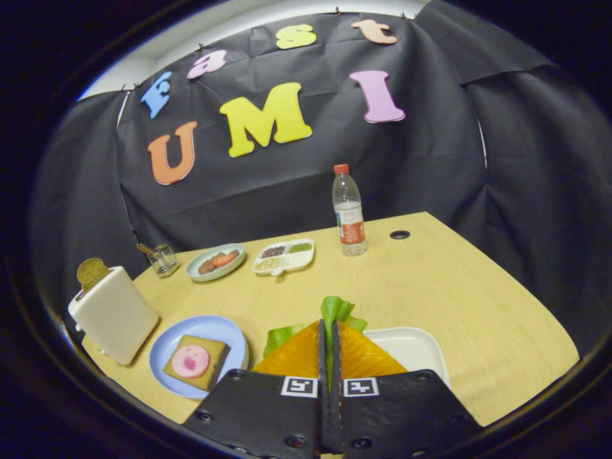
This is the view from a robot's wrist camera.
camera proximity the surface at [195, 204] vs the wooden table near [435, 293]: The wooden table near [435, 293].
the surface at [386, 213] depth: 79.4cm.
the wooden table near [435, 293] ↔ the surface at [195, 204] distance: 96.2cm.
